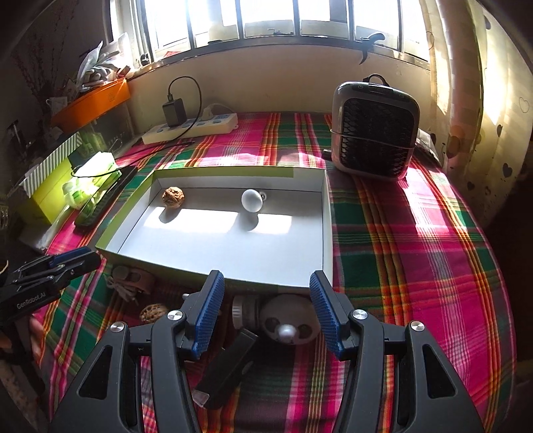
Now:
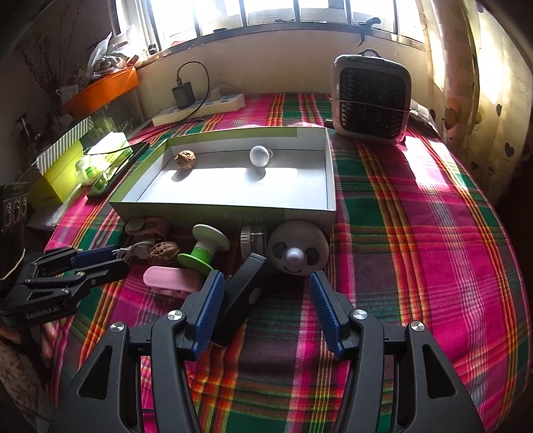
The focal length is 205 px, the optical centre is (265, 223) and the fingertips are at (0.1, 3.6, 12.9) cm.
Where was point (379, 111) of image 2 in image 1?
[382, 148]
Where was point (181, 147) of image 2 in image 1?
[169, 181]
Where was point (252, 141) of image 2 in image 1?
[245, 180]
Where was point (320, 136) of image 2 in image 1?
[318, 178]
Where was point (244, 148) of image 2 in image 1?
[235, 186]
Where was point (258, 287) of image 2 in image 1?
[250, 361]
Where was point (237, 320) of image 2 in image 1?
[232, 384]
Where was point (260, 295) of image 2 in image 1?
[252, 365]
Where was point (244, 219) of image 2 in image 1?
[236, 288]
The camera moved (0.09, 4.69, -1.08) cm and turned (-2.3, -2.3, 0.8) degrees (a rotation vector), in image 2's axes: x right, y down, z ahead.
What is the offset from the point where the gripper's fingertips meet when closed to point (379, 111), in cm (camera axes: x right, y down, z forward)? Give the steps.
Same point in image 1: (382, 148)
Lens distortion: too large to triangulate
Depth by eye ~ 21.7 cm
Right of the camera ~ 15.6 cm
Down from the camera ~ -15.3 cm
Offset = (right, down, depth) - fingertips = (15.6, -15.3, 21.7) - (0.1, 3.6, 12.9) = (15.5, -18.9, 8.8) cm
Would closing now pinch that exact spot? no
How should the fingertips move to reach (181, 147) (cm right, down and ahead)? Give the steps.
Same point in image 1: (169, 181)
Lens distortion: too large to triangulate
Depth by eye ~ 28.7 cm
Right of the camera ~ -13.2 cm
Down from the camera ~ -11.9 cm
Offset = (right, down, depth) - fingertips = (-13.2, -11.9, 28.7) - (0.1, 3.6, 12.9) = (-13.3, -15.5, 15.8) cm
Would closing now pinch that exact spot? no
